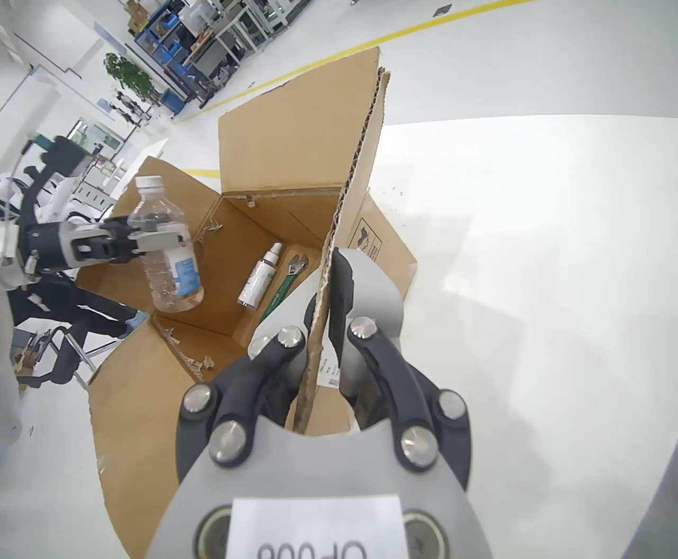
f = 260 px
The surface at (136, 30) sits 4.28 m from the camera.
Comparing the green plant at (127, 80) with the little spray bottle at (261, 281), the nearer to the camera is the little spray bottle.
In camera coordinates, the surface at (122, 37) has a depth of 4.29 m.
The estimated distance from the green plant at (127, 80) to the surface at (122, 37) is 0.78 m.
Looking at the surface at (501, 124) and the surface at (362, 334), the one further back is the surface at (501, 124).
The surface at (107, 81) is at a depth of 4.88 m.
Measured point to point, the surface at (501, 124) and the little spray bottle at (261, 281) are 0.44 m apart.
From the lens, the surface at (223, 105) is about 3.74 m away.
